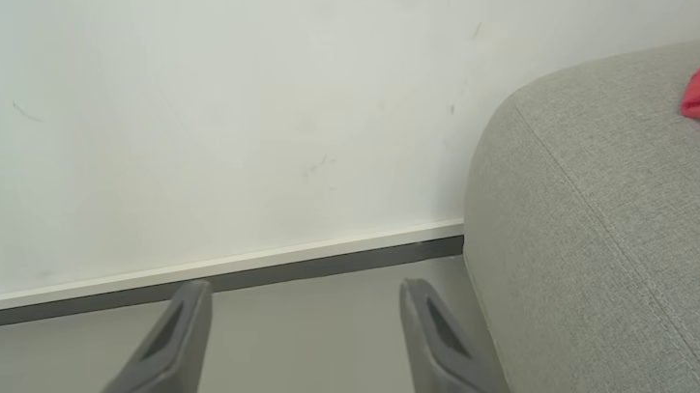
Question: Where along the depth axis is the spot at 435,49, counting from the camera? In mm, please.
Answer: 587 mm

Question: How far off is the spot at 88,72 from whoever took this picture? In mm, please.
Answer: 572 mm

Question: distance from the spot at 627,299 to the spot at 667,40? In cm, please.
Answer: 45.0 cm

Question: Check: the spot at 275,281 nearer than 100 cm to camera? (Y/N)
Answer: Y

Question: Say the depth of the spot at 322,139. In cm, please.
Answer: 64.2 cm

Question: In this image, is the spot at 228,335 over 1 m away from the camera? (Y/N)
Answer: N

